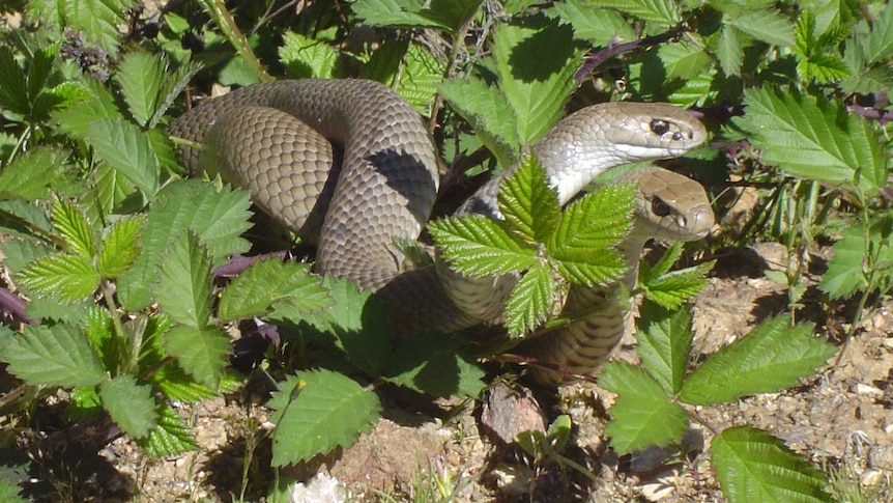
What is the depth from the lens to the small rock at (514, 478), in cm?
303.3
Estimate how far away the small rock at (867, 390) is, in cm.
343.0
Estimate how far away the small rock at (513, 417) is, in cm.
312.1
